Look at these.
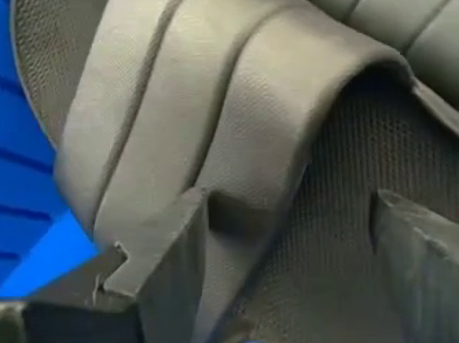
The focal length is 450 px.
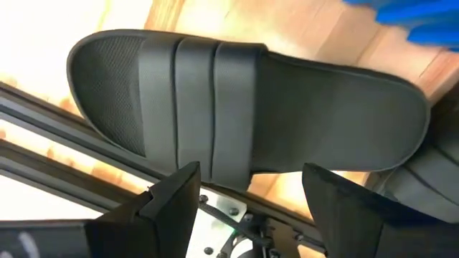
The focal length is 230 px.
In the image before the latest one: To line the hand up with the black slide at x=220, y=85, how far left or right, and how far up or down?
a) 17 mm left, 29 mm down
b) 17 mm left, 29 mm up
b) 17 mm left, 29 mm up
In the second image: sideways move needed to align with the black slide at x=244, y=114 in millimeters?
2 mm left
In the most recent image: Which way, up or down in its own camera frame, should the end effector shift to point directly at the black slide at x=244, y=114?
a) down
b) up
b) up
